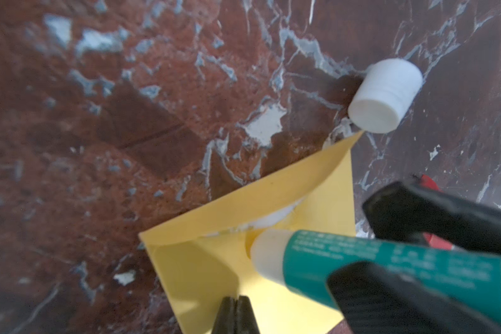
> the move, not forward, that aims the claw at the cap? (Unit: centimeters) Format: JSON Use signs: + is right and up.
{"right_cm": 6.6, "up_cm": 8.0}
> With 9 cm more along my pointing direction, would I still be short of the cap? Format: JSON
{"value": false}
